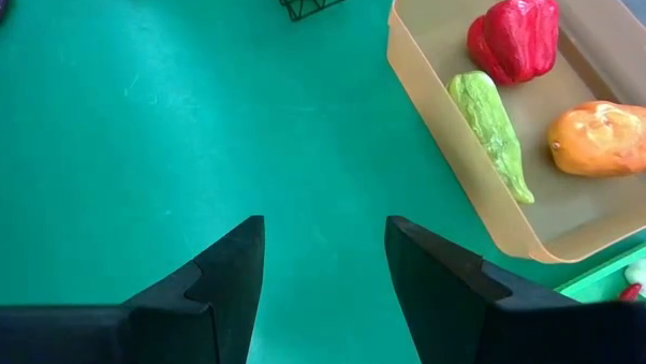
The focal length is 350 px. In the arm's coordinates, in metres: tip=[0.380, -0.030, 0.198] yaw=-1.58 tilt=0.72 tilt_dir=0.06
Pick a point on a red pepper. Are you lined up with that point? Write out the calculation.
Red pepper: at (513, 32)
Where the gripper would land if lowered vertically: (326, 279)
Gap right in the picture ≈ 0.166 m
Gap up in the picture ≈ 0.203 m
Picture right, in the arm's axes = (cos(yaw), sin(yaw)) = (cos(-1.58), sin(-1.58)) = (-0.009, -1.000)
Picture up, in the arm's axes = (-sin(yaw), cos(yaw)) = (1.000, -0.009)
Move = gap right * picture right + gap up * picture up = 0.166 * (-0.009, -1.000) + 0.203 * (1.000, -0.009) = (0.202, -0.168) m
New position = tip + move = (0.380, -0.030) + (0.202, -0.168) = (0.582, -0.198) m
Distance to move = sqrt(0.202^2 + (-0.168)^2) = 0.263 m
Lined up (within 0.02 m)? 0.263 >= 0.02, so no
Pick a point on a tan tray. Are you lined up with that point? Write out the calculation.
Tan tray: at (587, 210)
Where the gripper would land if lowered vertically: (326, 279)
Gap right in the picture ≈ 0.233 m
Gap up in the picture ≈ 0.059 m
Picture right, in the arm's axes = (cos(yaw), sin(yaw)) = (cos(-1.58), sin(-1.58)) = (-0.009, -1.000)
Picture up, in the arm's axes = (-sin(yaw), cos(yaw)) = (1.000, -0.009)
Move = gap right * picture right + gap up * picture up = 0.233 * (-0.009, -1.000) + 0.059 * (1.000, -0.009) = (0.057, -0.234) m
New position = tip + move = (0.380, -0.030) + (0.057, -0.234) = (0.437, -0.264) m
Distance to move = sqrt(0.057^2 + (-0.234)^2) = 0.241 m
Lined up (within 0.02 m)? 0.241 >= 0.02, so no
